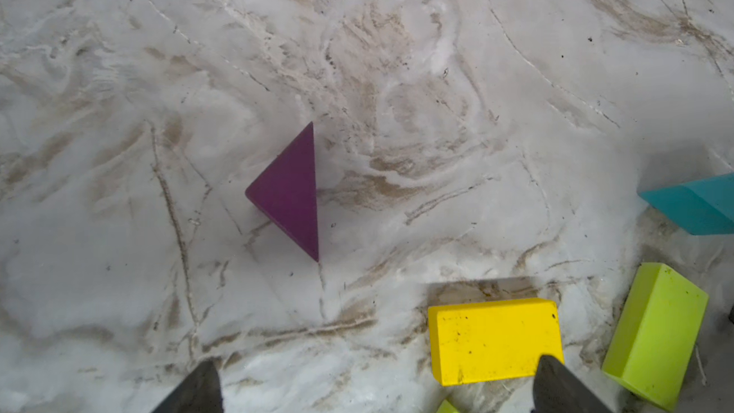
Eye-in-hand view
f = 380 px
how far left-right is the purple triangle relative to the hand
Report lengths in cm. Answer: left 3.7 cm
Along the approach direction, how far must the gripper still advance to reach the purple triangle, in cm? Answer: 7.4 cm
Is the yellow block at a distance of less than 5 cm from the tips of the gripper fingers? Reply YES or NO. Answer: NO
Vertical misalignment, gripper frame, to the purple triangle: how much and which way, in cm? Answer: up 0.6 cm
